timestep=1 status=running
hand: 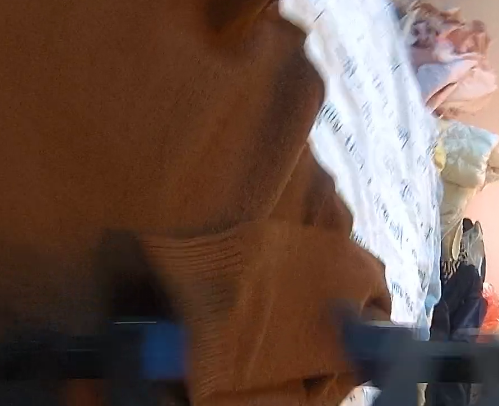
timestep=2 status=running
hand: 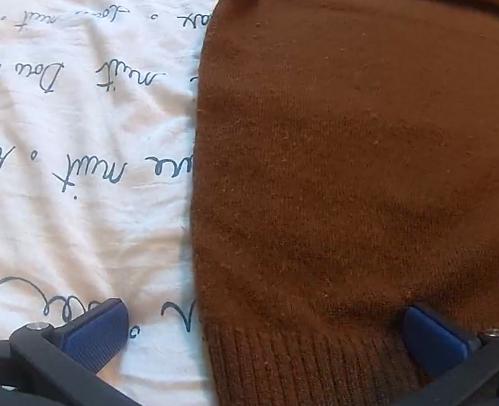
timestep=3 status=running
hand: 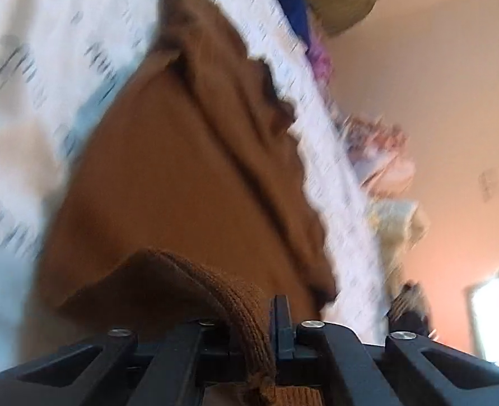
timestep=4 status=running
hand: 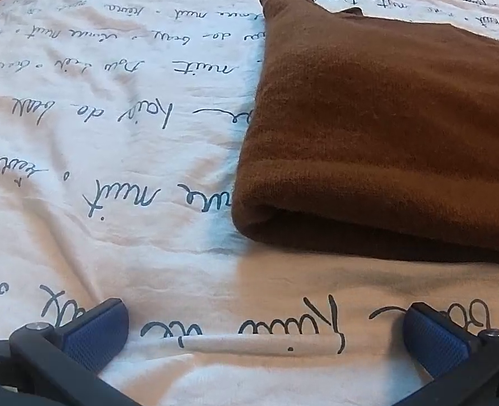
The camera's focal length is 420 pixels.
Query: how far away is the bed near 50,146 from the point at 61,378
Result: 16.8 cm
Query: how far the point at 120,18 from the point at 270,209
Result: 30.6 cm
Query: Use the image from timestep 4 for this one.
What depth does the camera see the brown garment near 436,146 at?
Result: 16.1 cm
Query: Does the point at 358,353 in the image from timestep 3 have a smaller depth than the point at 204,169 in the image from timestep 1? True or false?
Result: true
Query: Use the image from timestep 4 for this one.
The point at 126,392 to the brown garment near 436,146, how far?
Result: 14.9 cm
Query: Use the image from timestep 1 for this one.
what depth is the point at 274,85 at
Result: 21.7 cm
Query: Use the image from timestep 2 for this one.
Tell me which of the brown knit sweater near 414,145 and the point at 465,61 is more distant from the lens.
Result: the point at 465,61
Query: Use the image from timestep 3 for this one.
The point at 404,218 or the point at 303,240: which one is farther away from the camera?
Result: the point at 404,218
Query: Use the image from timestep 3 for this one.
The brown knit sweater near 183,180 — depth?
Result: 29.2 cm
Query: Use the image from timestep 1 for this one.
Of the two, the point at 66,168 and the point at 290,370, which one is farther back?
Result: the point at 290,370
